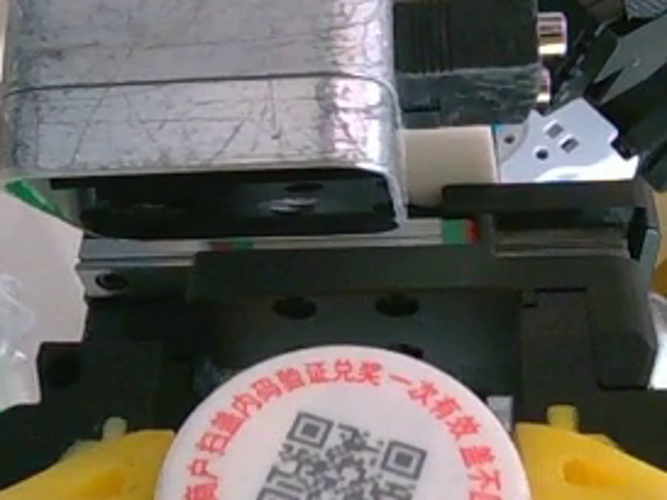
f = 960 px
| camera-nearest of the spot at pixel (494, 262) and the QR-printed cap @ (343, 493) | The QR-printed cap @ (343, 493). |
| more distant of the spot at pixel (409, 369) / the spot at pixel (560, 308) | The spot at pixel (560, 308). |
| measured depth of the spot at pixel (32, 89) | 92 millimetres. |
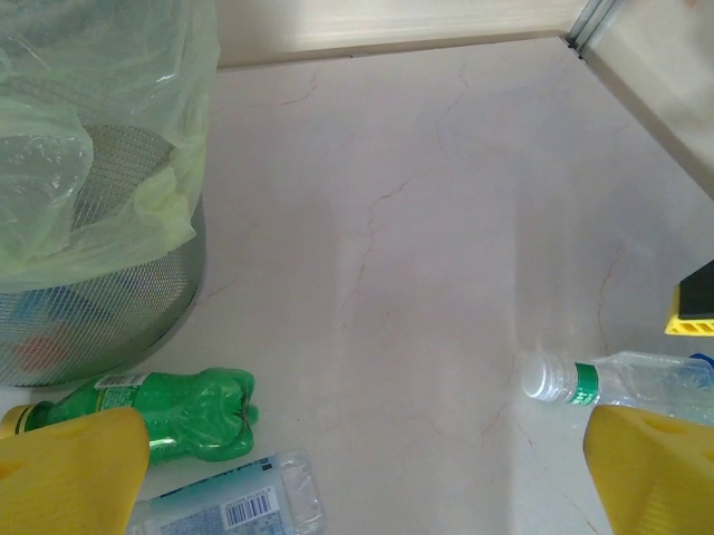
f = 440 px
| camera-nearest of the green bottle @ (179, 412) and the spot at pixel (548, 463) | The green bottle @ (179, 412). |
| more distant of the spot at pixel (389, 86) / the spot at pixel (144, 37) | The spot at pixel (389, 86). |
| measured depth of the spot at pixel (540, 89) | 643 millimetres. |
